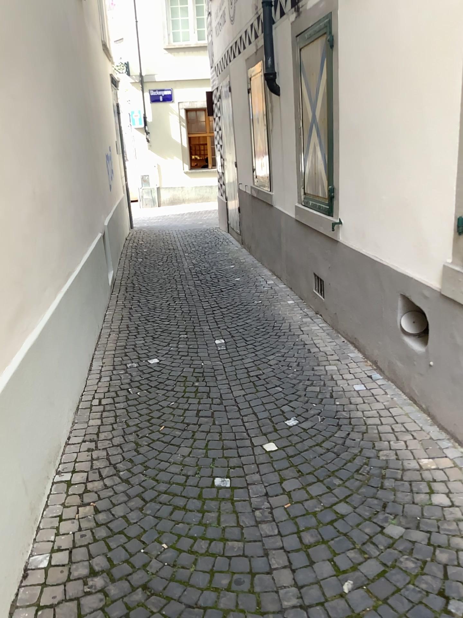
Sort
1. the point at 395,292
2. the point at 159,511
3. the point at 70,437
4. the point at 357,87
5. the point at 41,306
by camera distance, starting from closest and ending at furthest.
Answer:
1. the point at 159,511
2. the point at 41,306
3. the point at 70,437
4. the point at 395,292
5. the point at 357,87

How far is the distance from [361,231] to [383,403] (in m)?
1.24

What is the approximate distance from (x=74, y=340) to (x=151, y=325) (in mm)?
1464

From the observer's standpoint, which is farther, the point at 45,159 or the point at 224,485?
the point at 45,159

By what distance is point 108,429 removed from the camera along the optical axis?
3051 mm

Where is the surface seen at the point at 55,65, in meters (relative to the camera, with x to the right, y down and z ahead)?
(-1.28, -1.74, 3.76)

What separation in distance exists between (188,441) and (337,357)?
1531 millimetres

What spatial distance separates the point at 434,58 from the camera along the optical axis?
2516mm

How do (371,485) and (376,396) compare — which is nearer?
(371,485)

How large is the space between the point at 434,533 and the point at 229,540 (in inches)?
33.3

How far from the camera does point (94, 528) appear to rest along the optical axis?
2.23 m

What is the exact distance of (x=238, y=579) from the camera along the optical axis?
1.96m

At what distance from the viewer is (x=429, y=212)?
2.76m

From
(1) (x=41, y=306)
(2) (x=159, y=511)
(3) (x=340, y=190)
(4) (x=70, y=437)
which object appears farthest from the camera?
(3) (x=340, y=190)

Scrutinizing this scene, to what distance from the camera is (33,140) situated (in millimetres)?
2854

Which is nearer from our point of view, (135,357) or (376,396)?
(376,396)

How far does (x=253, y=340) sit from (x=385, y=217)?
1674mm

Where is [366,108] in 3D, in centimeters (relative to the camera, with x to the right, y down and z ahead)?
(89, -127, 337)

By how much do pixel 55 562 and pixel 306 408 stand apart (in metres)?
1.73

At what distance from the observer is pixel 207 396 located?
11.5 feet

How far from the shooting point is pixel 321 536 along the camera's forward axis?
2158 mm

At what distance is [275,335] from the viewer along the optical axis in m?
4.53

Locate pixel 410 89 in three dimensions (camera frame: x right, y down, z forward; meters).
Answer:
(0.97, -1.15, 2.78)
